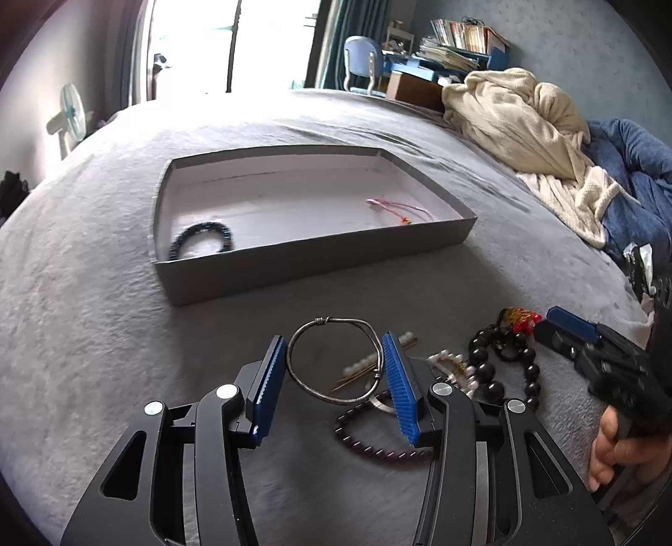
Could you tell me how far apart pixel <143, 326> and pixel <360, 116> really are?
799 millimeters
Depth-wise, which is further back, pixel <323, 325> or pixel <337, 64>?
pixel <337, 64>
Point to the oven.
I don't see any oven in this image.
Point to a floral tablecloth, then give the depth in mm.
I don't see a floral tablecloth.
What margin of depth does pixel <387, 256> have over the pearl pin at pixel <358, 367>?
70 millimeters
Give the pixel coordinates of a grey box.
<319, 256>
